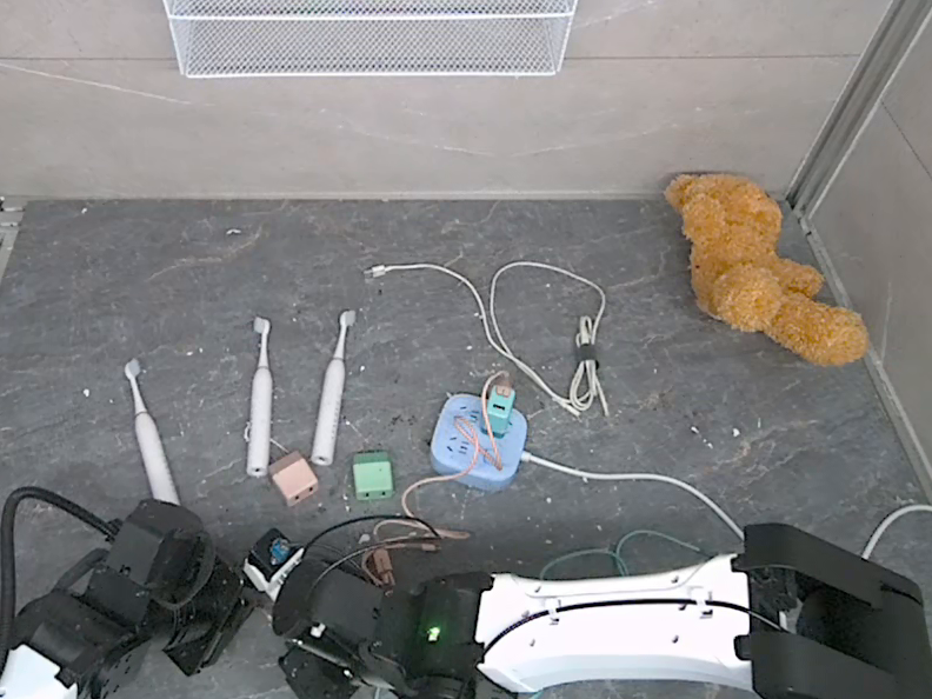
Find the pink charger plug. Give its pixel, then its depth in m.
(295, 480), 0.938 m
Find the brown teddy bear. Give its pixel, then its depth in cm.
(733, 228), 108.4 cm
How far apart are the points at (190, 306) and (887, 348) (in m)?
0.912
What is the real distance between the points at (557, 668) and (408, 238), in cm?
71.9
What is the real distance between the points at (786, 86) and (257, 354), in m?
0.768
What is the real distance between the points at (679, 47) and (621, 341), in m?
0.377
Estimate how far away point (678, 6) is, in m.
1.035
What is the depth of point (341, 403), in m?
1.010
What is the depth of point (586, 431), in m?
1.005
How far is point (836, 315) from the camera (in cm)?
99.1
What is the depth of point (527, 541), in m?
0.921
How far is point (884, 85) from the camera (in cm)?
109.0
